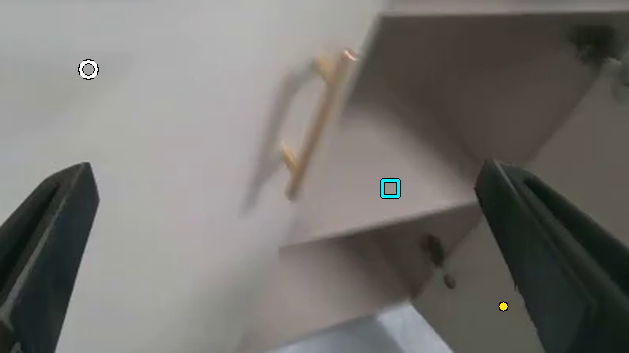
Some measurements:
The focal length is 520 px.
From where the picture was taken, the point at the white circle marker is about 288 millimeters away.
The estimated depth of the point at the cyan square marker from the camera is 681 millimeters.
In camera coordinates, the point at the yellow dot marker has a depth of 834 millimeters.
